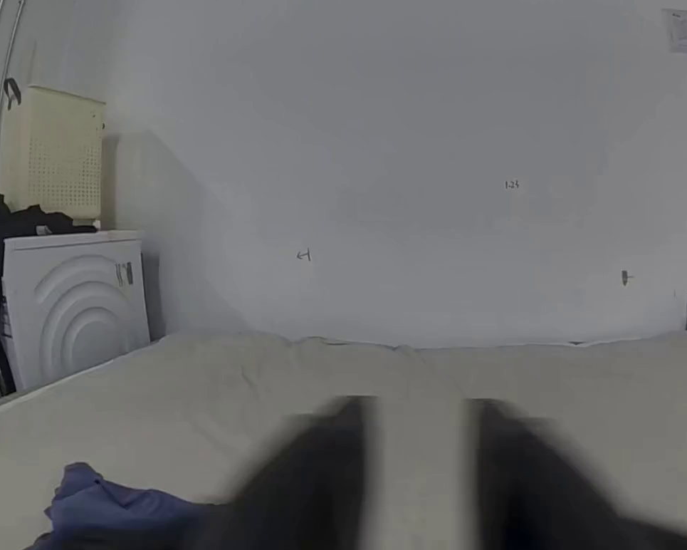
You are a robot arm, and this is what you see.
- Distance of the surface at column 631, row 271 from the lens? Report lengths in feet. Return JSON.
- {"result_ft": 3.2}
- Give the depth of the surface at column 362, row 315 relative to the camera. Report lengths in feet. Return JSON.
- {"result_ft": 4.1}
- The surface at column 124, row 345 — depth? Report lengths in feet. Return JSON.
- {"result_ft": 4.2}
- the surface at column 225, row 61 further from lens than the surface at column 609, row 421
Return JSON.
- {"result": true}
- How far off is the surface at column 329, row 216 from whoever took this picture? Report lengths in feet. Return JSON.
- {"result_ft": 4.1}
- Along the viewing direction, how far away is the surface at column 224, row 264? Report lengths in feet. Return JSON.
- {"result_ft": 4.6}
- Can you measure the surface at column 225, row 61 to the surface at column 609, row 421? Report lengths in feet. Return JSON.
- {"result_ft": 5.0}
